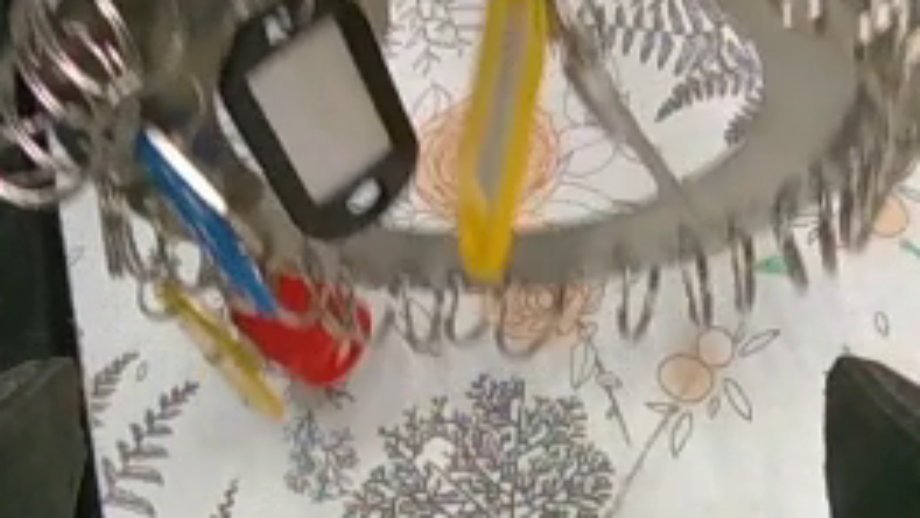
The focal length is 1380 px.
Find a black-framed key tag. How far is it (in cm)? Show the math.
Position in the image: (306, 85)
Endpoints: (269, 9), (374, 219)
Size in pixels = sqrt((374 - 269)^2 + (219 - 9)^2) = 235 px
True size: about 3.1 cm
Distance from the camera = focal length * true size / size in pixels = 1380 * 3.1 / 235 = 18.2 cm
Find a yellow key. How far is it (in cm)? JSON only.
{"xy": [508, 75], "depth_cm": 17.5}
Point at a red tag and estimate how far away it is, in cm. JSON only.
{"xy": [313, 355], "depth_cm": 31.1}
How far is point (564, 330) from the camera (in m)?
0.322
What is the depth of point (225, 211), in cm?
19.4
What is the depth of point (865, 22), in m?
0.175
